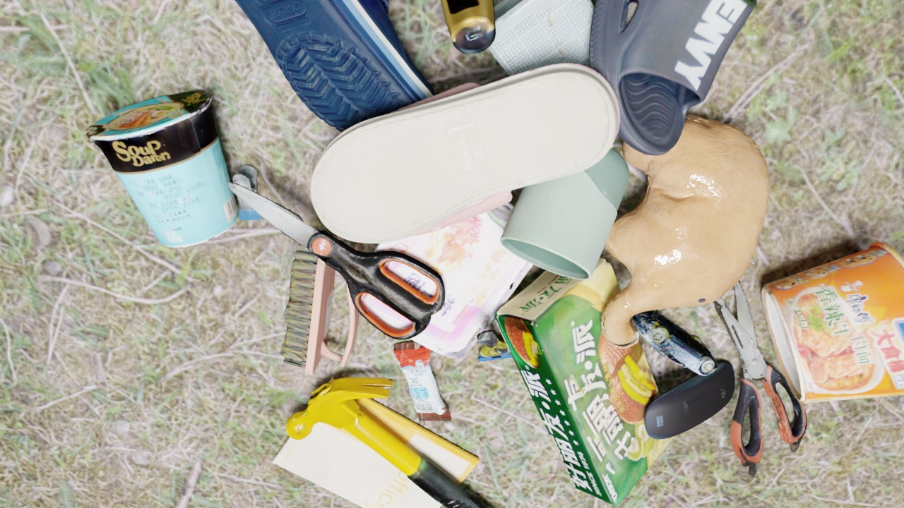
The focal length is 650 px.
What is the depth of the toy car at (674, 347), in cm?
68.6
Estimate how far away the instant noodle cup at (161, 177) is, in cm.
60.1
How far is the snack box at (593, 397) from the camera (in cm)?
66.7
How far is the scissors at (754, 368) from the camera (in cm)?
70.0
